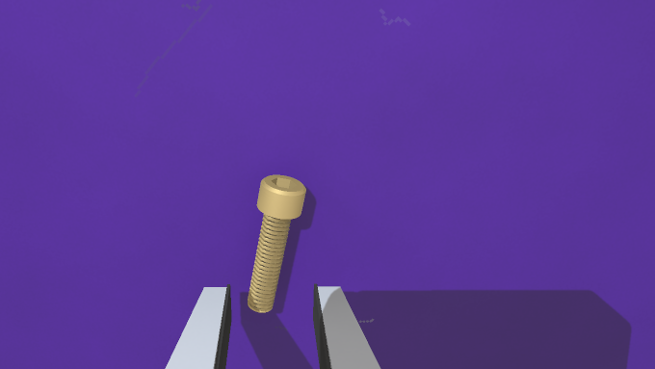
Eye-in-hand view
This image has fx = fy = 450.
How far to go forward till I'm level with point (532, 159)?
approximately 1.4 centimetres
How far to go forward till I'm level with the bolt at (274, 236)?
approximately 0.6 centimetres
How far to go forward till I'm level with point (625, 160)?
approximately 1.3 centimetres
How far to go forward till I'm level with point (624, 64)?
approximately 1.3 centimetres
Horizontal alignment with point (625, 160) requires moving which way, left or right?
right
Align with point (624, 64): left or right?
right
